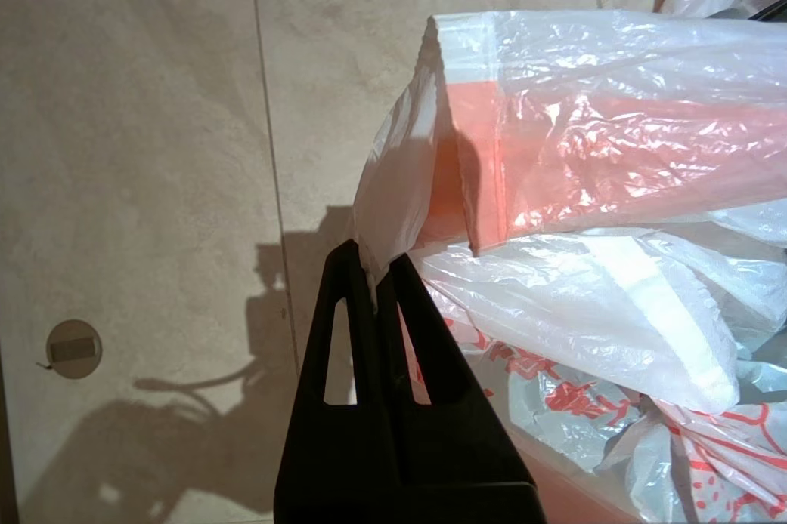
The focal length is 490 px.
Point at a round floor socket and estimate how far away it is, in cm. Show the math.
Position in the image: (74, 348)
Edge pixels: (74, 319), (74, 378)
Size in the image = 378 − 319 = 59 px
Physical size ≈ 5.9 cm
Distance = focal length × physical size / size in the image = 490 × 5.9 / 59 = 49.0 cm
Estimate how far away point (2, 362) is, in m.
0.493
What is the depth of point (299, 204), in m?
0.460
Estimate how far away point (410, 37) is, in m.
0.449
